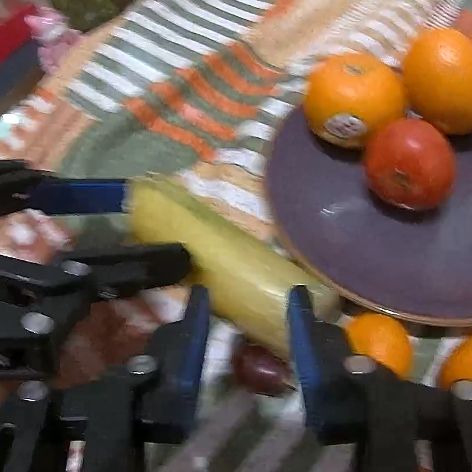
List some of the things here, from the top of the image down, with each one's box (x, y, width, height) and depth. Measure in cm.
- pink stuffed toy: [25, 6, 57, 68], 73.2 cm
- orange fruit: [303, 53, 103, 95], 18.0 cm
- red tomato: [364, 118, 92, 92], 14.9 cm
- orange fruit: [346, 313, 67, 66], 11.8 cm
- dark red onion: [232, 341, 61, 56], 13.3 cm

